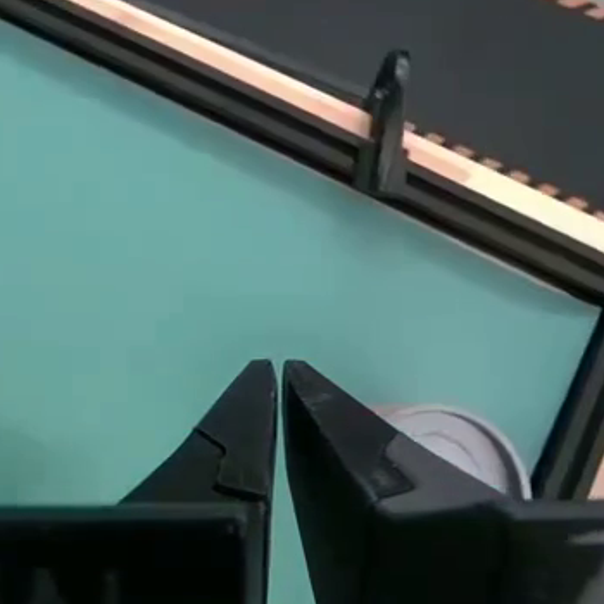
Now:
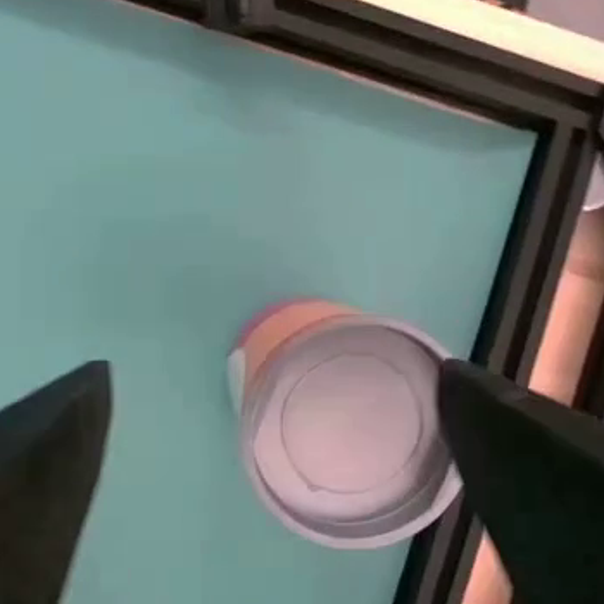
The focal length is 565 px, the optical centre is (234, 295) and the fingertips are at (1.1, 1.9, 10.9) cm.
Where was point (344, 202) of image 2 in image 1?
[436, 333]
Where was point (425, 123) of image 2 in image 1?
[509, 285]
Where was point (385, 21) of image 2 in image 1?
[487, 205]
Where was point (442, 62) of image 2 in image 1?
[530, 243]
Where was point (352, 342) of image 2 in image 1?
[442, 426]
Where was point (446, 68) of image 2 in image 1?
[532, 247]
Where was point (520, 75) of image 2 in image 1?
[590, 261]
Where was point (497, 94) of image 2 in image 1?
[572, 272]
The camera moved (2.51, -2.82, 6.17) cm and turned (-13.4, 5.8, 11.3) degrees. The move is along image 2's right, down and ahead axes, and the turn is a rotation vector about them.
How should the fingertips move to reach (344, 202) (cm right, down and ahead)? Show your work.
In image 1: (436, 333)
Lens distortion: small
Corrected for the turn = (436, 333) rotated by (13.4, -5.8, -11.3) degrees = (367, 167)
Parallax in y = 167 - 202 = -35 px
Pixels from centre = 167 - 295 = -128 px
Depth = (focal length * move down - pixels from centre * move ahead) / parallax = (565 * (-2.82) - (-128) * 6.17) / (-35) = (-1593.3 - (-789.76)) / (-35) = -803.54 / (-35) = 23.0 cm
Right of the camera = (x - centre x) * depth / focal length = (344 - 234) * 23.0 / 565 = 4.5 cm
Down from the camera = (y - centre y) * depth / focal length = (202 - 295) * 23.0 / 565 = -3.8 cm
From the fingertips = (right, down, depth) - fingertips = (4.5, -3.8, 23.0) - (1.1, 1.9, 10.9) = (3.4, -5.7, 12.1) cm
Between the fingers? no
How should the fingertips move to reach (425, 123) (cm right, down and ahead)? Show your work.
In image 1: (509, 285)
Lens distortion: small
Corrected for the turn = (509, 285) rotated by (13.4, -5.8, -11.3) degrees = (431, 105)
Parallax in y = 105 - 123 = -18 px
Pixels from centre = 105 - 295 = -190 px
Depth = (focal length * move down - pixels from centre * move ahead) / parallax = (565 * (-2.82) - (-190) * 6.17) / (-18) = (-1593.3 - (-1172.3)) / (-18) = -421 / (-18) = 23.4 cm
Right of the camera = (x - centre x) * depth / focal length = (425 - 234) * 23.4 / 565 = 7.9 cm
Down from the camera = (y - centre y) * depth / focal length = (123 - 295) * 23.4 / 565 = -7.1 cm
From the fingertips = (right, down, depth) - fingertips = (7.9, -7.1, 23.4) - (1.1, 1.9, 10.9) = (6.8, -9.0, 12.5) cm
Between the fingers? no
